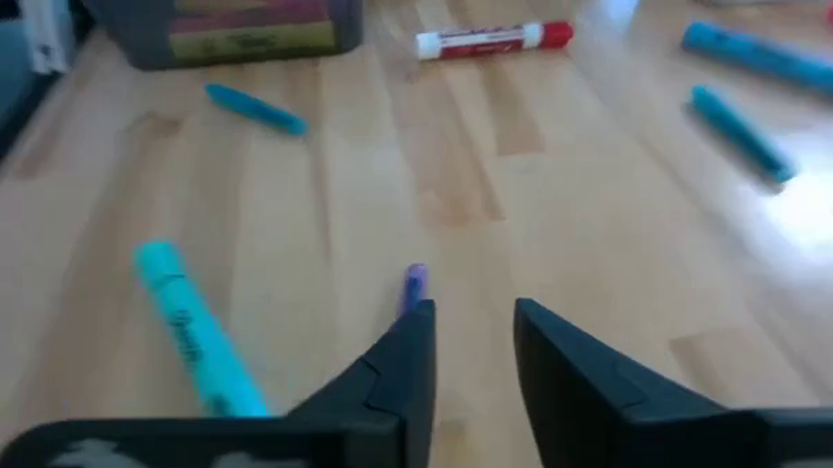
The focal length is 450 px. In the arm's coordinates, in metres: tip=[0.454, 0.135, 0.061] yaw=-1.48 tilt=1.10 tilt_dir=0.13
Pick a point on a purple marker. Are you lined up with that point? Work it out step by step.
Purple marker: at (417, 283)
Spot straight below the gripper: (482, 431)
Gap right in the picture ≈ -0.025 m
Gap up in the picture ≈ 0.065 m
Picture right, in the arm's axes = (cos(yaw), sin(yaw)) = (cos(-1.48), sin(-1.48)) = (0.091, -0.996)
Picture up, in the arm's axes = (-sin(yaw), cos(yaw)) = (0.996, 0.091)
Move = gap right * picture right + gap up * picture up = -0.025 * (0.091, -0.996) + 0.065 * (0.996, 0.091) = (0.062, 0.031) m
Goal = tip + move = (0.454, 0.135) + (0.062, 0.031) = (0.516, 0.166) m
Distance to move = sqrt(0.062^2 + 0.031^2) = 0.069 m
Lined up (within 0.02 m)? 0.069 >= 0.02, so no
